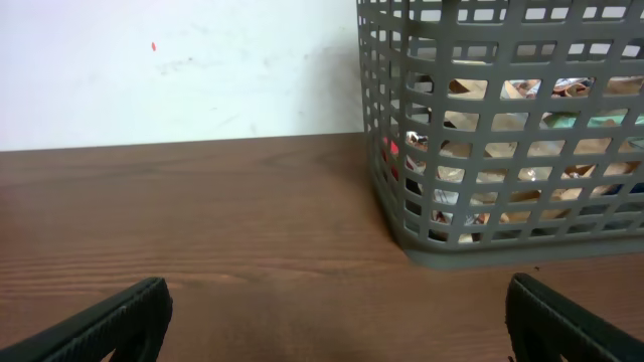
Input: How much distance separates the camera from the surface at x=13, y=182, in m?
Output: 0.495
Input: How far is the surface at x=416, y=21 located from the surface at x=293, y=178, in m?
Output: 0.321
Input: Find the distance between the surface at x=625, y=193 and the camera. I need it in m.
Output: 0.272
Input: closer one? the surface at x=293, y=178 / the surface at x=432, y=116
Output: surface at x=432, y=116
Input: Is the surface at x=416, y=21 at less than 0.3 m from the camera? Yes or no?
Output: Yes
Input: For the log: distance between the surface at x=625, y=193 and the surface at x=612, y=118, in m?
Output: 0.083
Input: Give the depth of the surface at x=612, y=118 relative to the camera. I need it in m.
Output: 0.232
